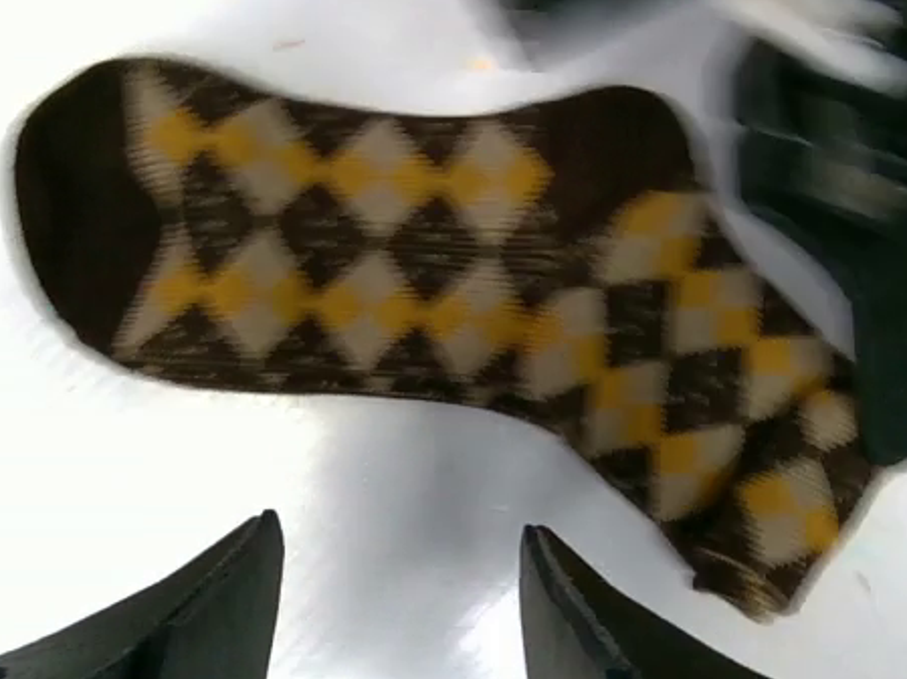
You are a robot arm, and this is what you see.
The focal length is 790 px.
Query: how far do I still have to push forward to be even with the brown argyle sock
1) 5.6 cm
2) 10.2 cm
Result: 2
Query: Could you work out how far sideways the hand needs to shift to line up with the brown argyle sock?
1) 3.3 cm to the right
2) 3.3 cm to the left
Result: 1
